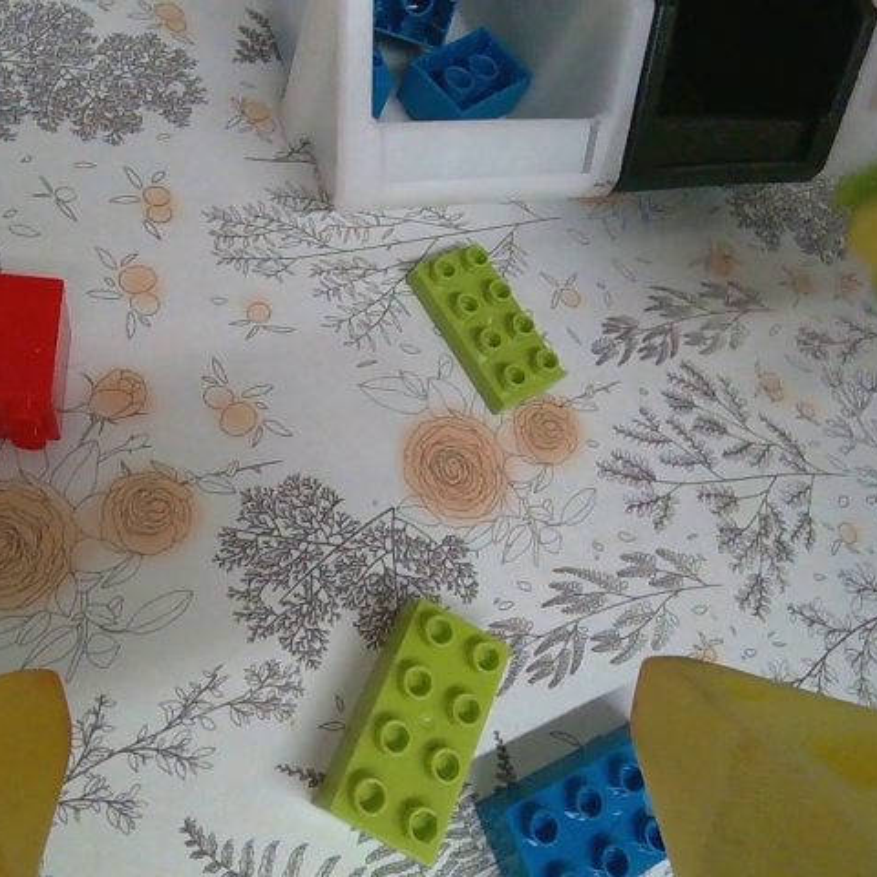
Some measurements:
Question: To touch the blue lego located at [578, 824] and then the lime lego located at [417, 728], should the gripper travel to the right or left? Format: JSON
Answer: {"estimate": "left"}

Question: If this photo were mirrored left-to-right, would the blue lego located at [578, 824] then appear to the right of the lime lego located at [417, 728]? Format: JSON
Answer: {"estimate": "no"}

